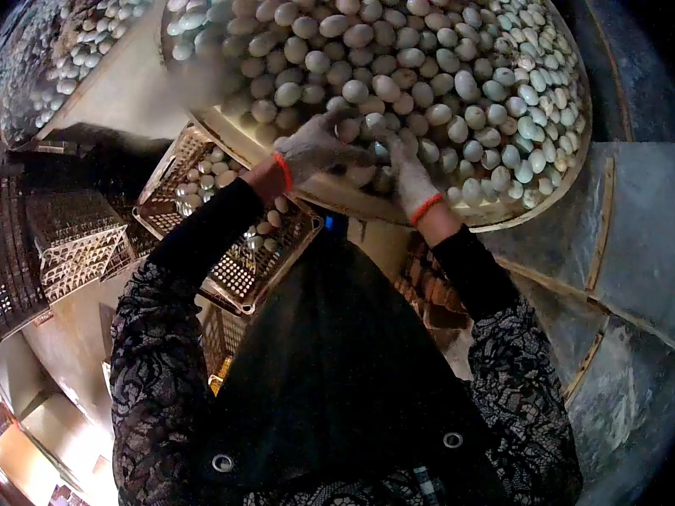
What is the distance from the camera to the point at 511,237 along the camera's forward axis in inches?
26.82

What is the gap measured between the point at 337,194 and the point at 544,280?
2.341 ft

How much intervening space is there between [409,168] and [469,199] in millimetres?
168

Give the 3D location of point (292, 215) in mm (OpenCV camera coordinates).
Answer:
(-133, -112, 755)

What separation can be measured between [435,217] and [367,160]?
123mm

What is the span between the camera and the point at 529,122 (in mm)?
346

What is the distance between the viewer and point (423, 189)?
0.319m

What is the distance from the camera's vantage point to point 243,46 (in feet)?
0.973

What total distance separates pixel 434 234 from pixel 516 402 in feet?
0.754

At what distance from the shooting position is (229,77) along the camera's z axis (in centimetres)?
32.4

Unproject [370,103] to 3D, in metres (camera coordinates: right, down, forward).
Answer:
(0.055, -0.236, 0.358)

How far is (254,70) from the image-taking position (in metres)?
0.328

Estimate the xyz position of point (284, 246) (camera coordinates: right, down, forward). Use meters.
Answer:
(-0.159, -0.021, 0.771)

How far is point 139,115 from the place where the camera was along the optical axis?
1.826 ft

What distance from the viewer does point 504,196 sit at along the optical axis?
1.347ft

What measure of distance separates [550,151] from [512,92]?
14.5 centimetres

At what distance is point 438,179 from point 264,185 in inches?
12.09

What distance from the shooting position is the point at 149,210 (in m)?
0.567
